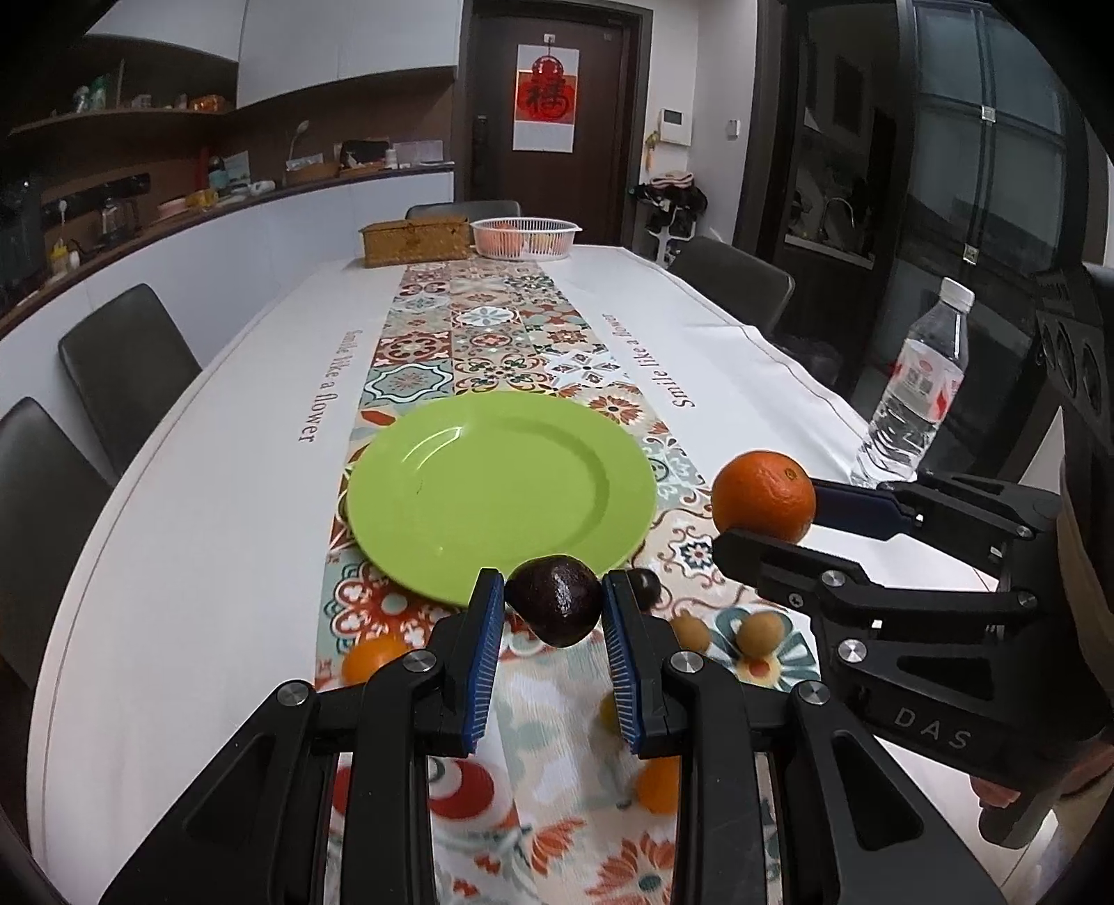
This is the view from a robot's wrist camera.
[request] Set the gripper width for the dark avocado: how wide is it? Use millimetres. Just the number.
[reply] 25
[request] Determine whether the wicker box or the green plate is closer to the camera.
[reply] green plate
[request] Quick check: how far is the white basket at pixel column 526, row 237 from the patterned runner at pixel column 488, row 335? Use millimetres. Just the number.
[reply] 496
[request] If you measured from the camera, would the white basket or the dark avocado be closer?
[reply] dark avocado
